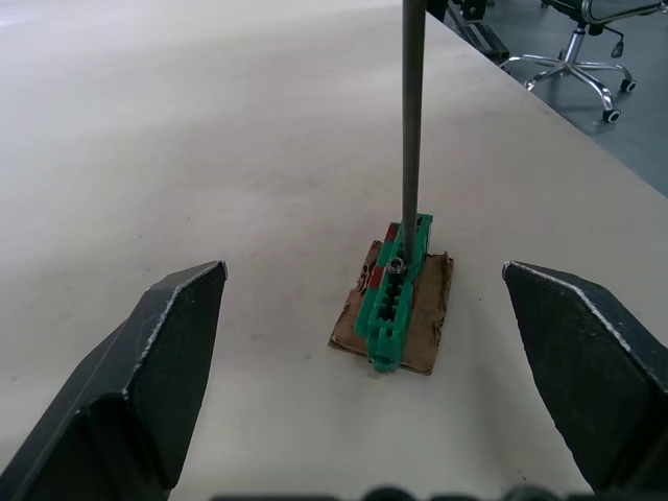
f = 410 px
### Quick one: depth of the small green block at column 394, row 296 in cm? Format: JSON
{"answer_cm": 10.3}

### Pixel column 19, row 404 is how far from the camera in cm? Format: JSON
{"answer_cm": 10.3}

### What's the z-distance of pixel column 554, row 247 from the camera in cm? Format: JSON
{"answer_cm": 12.8}

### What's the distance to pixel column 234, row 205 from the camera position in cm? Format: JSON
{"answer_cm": 15.5}

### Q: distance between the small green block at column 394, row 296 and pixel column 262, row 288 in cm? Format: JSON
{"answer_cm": 4.3}

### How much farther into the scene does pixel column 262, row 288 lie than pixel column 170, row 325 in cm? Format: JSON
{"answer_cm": 5.5}

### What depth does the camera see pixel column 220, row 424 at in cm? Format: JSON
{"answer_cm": 9.6}

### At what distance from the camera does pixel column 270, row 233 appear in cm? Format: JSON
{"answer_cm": 14.3}

